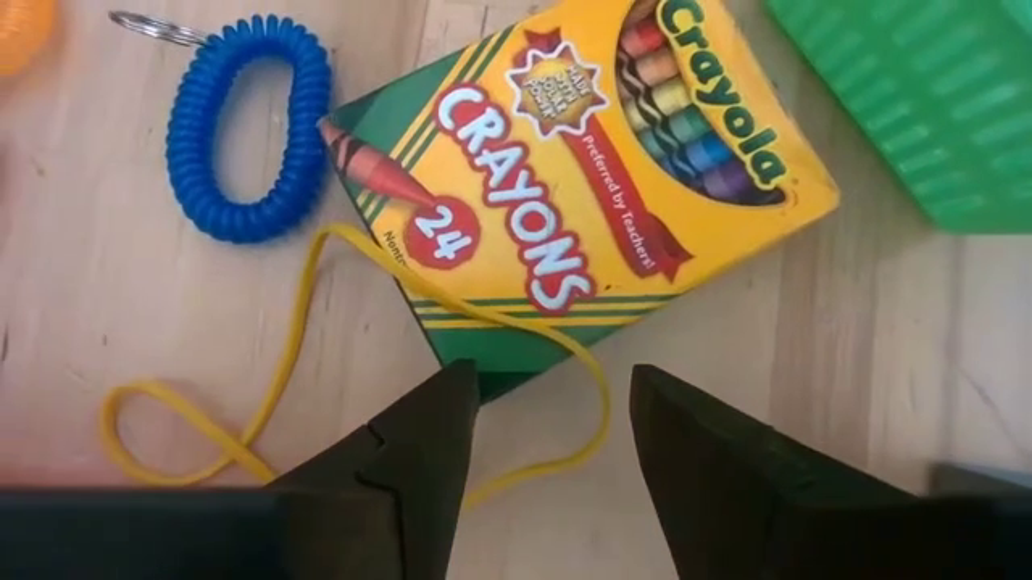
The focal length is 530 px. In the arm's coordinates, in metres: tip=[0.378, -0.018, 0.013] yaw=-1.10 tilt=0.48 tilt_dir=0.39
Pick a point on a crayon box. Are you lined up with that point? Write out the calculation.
Crayon box: pixel (582, 163)
Going straight down, the gripper lands at: (549, 377)
Offset right in the image ≈ 0.005 m
Offset up in the image ≈ 0.048 m
Image right, in the arm's axes = (cos(yaw), sin(yaw)) = (cos(-1.10), sin(-1.10)) = (0.454, -0.891)
Image up, in the arm's axes = (-sin(yaw), cos(yaw)) = (0.891, 0.454)
Move = offset right * image right + offset up * image up = 0.005 * (0.454, -0.891) + 0.048 * (0.891, 0.454) = (0.045, 0.017) m
New position = tip + move = (0.378, -0.018) + (0.045, 0.017) = (0.423, -0.001) m
Length of the move = sqrt(0.045^2 + 0.017^2) = 0.048 m
Lined up (within 0.02 m)? 0.048 >= 0.02, so no
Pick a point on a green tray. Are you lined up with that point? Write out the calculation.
Green tray: pixel (923, 63)
Going straight down, the gripper lands at: (549, 377)
Offset right in the image ≈ 0.079 m
Offset up in the image ≈ 0.069 m
Image right, in the arm's axes = (cos(yaw), sin(yaw)) = (cos(-1.10), sin(-1.10)) = (0.454, -0.891)
Image up, in the arm's axes = (-sin(yaw), cos(yaw)) = (0.891, 0.454)
Move = offset right * image right + offset up * image up = 0.079 * (0.454, -0.891) + 0.069 * (0.891, 0.454) = (0.097, -0.039) m
New position = tip + move = (0.378, -0.018) + (0.097, -0.039) = (0.475, -0.057) m
Length of the move = sqrt(0.097^2 + (-0.039)^2) = 0.105 m
Lined up (within 0.02 m)? 0.105 >= 0.02, so no
